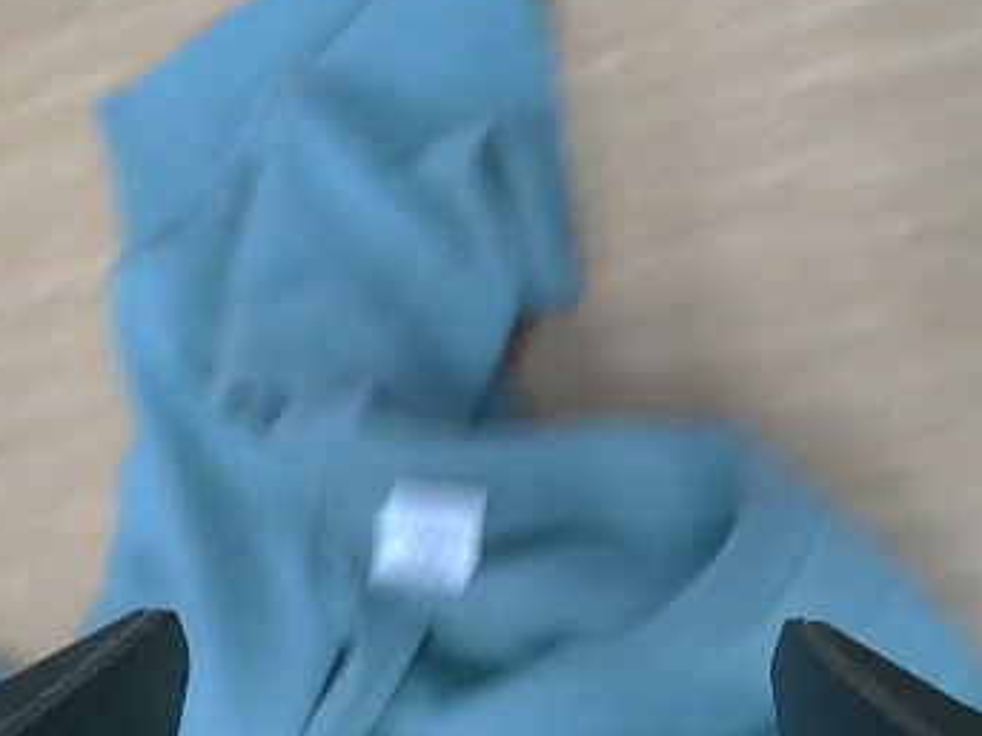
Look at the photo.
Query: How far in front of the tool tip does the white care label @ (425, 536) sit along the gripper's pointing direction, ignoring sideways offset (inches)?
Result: Approx. 4.2 in.
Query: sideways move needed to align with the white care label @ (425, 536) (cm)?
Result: About 1.6 cm to the left, I think.
